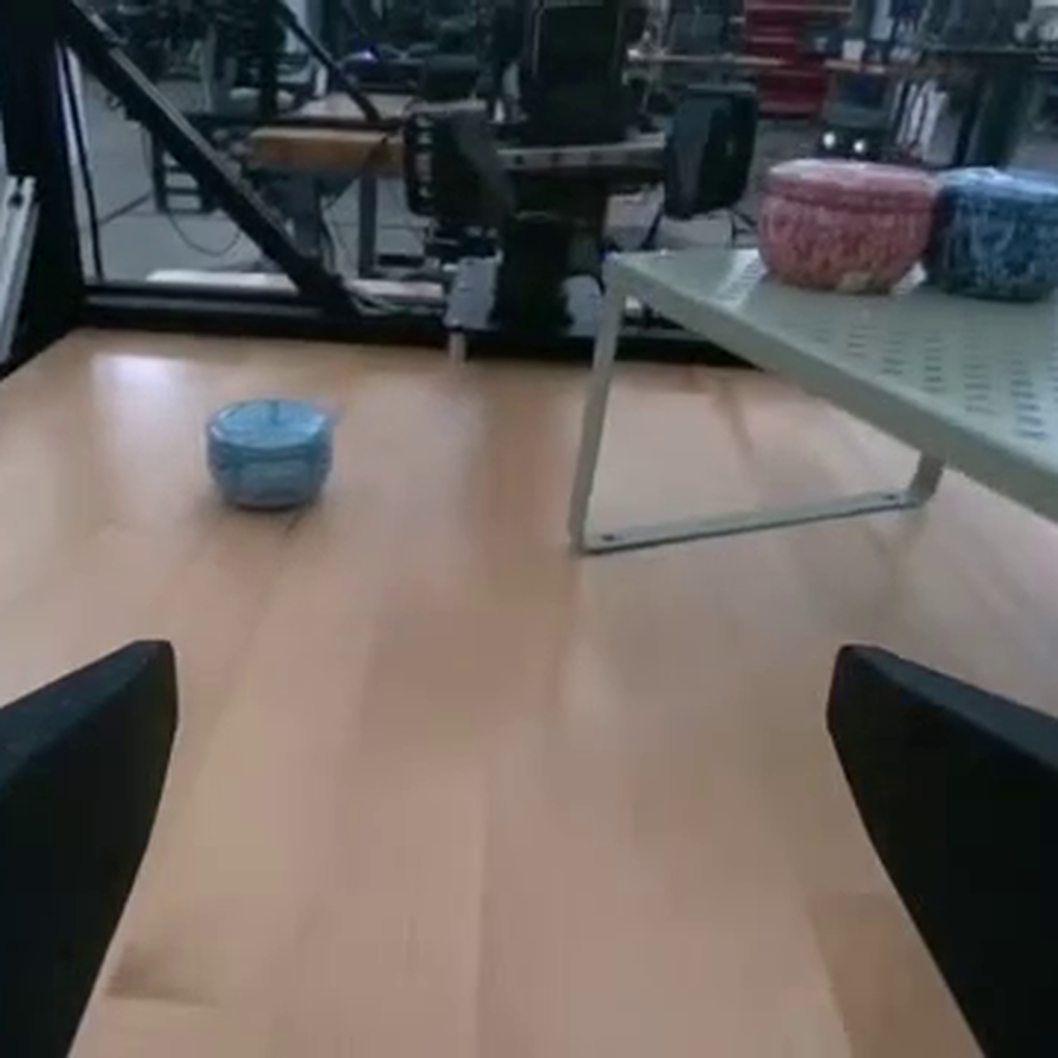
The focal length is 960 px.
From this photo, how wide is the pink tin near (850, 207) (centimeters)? Somewhere near 6.0 cm.
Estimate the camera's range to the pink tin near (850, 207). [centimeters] About 34.4 cm.
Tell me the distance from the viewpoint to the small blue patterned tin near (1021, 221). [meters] 0.342 m.
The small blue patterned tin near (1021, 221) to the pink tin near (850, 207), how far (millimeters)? That's roughly 62 mm.
